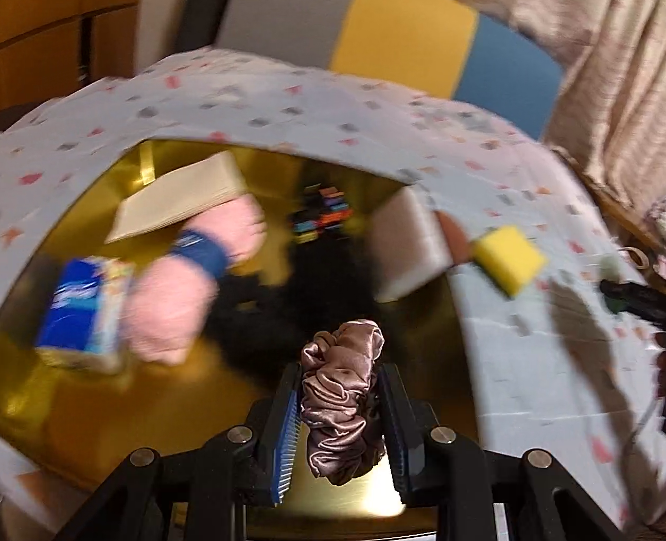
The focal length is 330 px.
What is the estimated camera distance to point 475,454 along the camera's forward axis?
6.4 cm

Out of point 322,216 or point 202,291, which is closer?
point 202,291

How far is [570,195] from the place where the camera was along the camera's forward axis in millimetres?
586

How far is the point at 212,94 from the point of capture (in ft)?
1.582

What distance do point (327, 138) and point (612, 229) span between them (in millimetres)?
1192

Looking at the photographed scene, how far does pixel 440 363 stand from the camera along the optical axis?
0.641 feet

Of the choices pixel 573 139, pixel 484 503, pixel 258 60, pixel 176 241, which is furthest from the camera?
pixel 573 139

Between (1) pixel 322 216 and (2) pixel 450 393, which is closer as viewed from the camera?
(2) pixel 450 393

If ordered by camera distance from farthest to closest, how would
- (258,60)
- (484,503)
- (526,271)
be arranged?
(258,60), (526,271), (484,503)

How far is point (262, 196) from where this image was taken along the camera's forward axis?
309 mm

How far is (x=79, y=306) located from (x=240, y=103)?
44.5 centimetres

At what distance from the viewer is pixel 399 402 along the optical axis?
0.089 metres

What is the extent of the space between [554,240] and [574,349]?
0.244 meters

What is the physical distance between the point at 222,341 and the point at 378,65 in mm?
959

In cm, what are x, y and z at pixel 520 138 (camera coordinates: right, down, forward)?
(46.6, -33.6, 67.1)

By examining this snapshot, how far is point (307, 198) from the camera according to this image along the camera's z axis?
0.261 metres

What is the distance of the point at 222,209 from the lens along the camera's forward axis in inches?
8.60

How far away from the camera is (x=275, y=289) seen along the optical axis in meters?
0.198

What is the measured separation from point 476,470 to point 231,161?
0.299 meters

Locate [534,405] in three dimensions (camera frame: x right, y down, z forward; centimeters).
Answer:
(17.4, 11.5, 22.5)

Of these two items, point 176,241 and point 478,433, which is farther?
point 176,241

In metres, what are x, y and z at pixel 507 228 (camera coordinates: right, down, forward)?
(0.214, -0.053, 0.359)

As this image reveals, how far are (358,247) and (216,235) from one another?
0.097 meters
